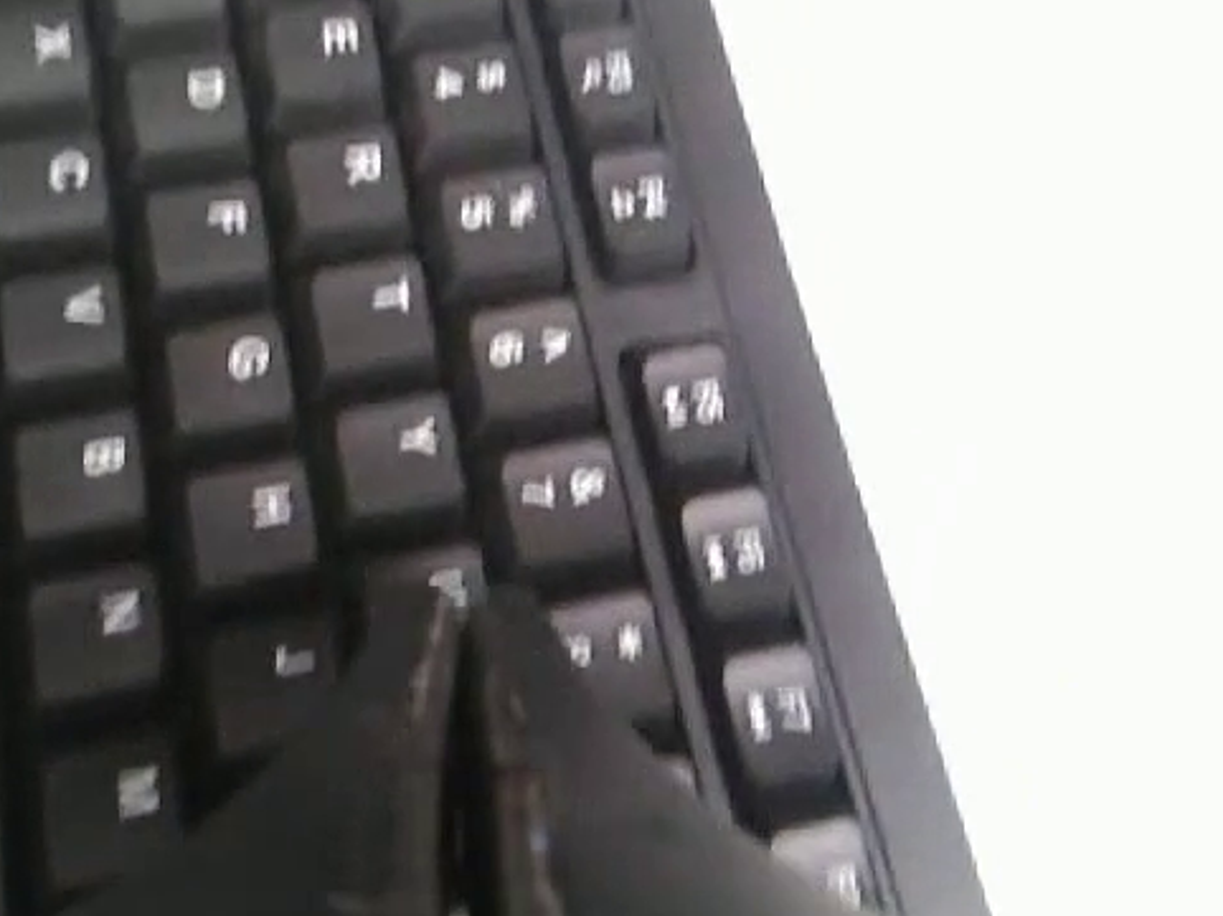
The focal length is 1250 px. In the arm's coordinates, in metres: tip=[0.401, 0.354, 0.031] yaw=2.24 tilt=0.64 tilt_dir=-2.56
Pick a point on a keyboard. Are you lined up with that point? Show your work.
Keyboard: at (209, 239)
Spot straight below the gripper: (439, 745)
Gap right in the image ≈ -0.031 m
Gap up in the image ≈ 0.062 m
Image right, in the arm's axes = (cos(yaw), sin(yaw)) = (cos(2.24), sin(2.24)) = (-0.620, 0.784)
Image up, in the arm's axes = (-sin(yaw), cos(yaw)) = (-0.784, -0.620)
Move = gap right × image right + gap up × image up = -0.031 × (-0.620, 0.784) + 0.062 × (-0.784, -0.620) = (-0.029, -0.063) m
Goal = tip + move = (0.401, 0.354) + (-0.029, -0.063) = (0.372, 0.291) m
Distance to move = √((-0.029)² + (-0.063)²) = 0.069 m
Lined up (within 0.02 m)? 0.069 ≥ 0.02, so no
